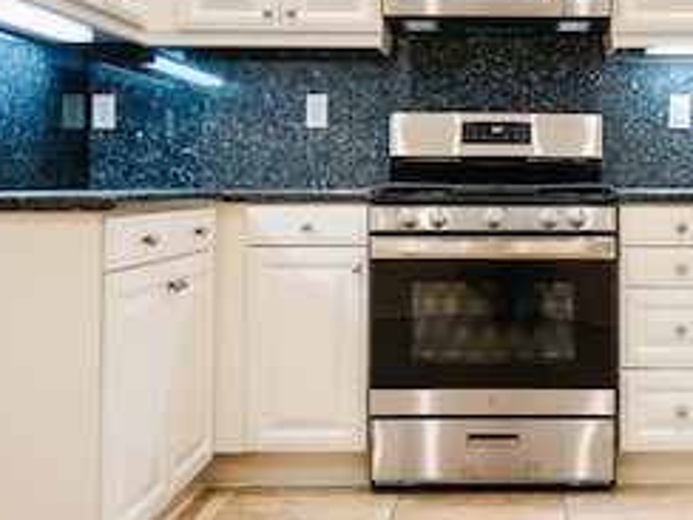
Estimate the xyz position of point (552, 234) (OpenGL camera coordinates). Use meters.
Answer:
(0.60, 0.07, -2.87)

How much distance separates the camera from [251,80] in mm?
3531

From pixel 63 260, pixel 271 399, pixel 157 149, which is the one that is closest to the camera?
pixel 63 260

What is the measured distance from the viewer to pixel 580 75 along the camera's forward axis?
133 inches

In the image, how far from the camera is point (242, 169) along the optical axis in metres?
3.54

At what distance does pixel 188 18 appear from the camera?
3230mm

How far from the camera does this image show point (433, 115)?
11.0ft

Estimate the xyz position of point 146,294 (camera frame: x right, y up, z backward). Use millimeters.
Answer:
(-445, -74, -2416)

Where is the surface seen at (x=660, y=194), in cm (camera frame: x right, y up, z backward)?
(92, 19, -285)

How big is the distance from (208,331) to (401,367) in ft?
1.82

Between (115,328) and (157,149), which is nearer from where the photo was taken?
(115,328)

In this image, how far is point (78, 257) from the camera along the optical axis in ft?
7.04

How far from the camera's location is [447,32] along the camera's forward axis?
3.37m

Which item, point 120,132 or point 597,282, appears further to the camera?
point 120,132

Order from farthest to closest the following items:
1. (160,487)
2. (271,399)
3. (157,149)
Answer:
(157,149), (271,399), (160,487)

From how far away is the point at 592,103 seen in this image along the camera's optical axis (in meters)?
3.37

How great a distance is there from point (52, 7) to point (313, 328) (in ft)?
3.65

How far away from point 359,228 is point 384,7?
2.36 ft

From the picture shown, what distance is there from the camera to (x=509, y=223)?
2878mm

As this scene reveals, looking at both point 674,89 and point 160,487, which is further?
point 674,89

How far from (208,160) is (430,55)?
84 centimetres

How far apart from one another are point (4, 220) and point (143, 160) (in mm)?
1477

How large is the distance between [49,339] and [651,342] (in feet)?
5.45
